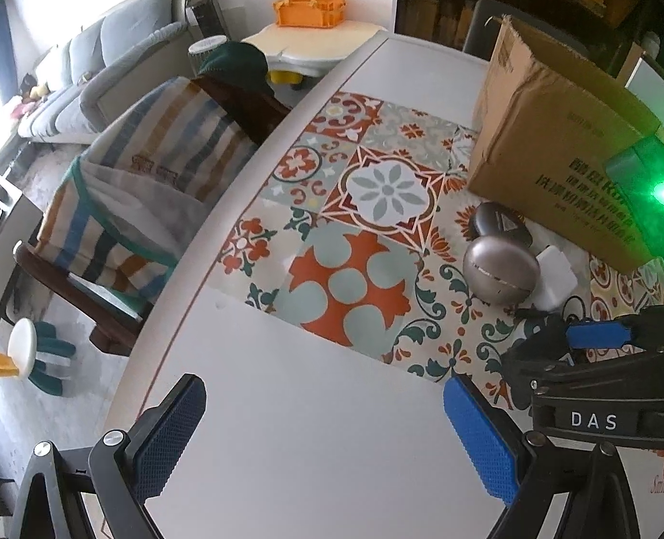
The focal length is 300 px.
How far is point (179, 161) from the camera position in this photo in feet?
0.942

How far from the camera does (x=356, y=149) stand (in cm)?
27.5

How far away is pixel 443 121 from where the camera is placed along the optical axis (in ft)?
0.985

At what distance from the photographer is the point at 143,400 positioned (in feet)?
0.576

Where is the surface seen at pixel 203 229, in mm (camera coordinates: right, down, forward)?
(-108, -35, 233)

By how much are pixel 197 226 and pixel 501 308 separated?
302mm

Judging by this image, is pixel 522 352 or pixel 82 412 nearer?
pixel 522 352

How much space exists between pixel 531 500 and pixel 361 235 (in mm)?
207

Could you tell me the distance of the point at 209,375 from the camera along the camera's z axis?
186mm

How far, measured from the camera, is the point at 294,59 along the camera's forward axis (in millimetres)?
856

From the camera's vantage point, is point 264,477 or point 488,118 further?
point 488,118

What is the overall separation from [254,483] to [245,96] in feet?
1.318

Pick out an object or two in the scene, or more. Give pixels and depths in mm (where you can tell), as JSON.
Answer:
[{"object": "orange crate", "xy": [308, 10]}, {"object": "patterned mat", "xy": [367, 235], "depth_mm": 230}, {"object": "sofa", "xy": [102, 63]}]

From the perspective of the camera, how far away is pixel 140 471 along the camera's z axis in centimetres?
5.1

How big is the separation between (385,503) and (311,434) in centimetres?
7.1

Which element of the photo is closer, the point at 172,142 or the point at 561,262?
the point at 561,262

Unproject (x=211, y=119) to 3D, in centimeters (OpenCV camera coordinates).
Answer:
(-14.1, -18.2, 29.9)

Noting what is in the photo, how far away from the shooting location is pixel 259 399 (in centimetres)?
17.9
